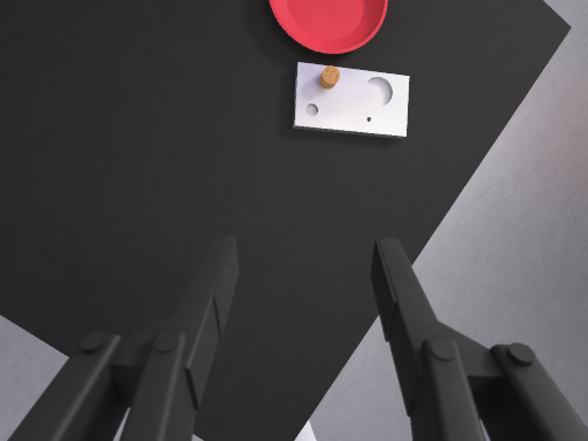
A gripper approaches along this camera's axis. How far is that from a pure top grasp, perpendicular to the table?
About 9 deg
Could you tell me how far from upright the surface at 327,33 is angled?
About 89 deg
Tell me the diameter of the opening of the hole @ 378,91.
About 4 centimetres
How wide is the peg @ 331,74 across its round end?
About 2 centimetres
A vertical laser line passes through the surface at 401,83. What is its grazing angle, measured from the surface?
About 90 deg
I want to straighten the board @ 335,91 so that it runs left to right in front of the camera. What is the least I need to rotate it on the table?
About 3 deg
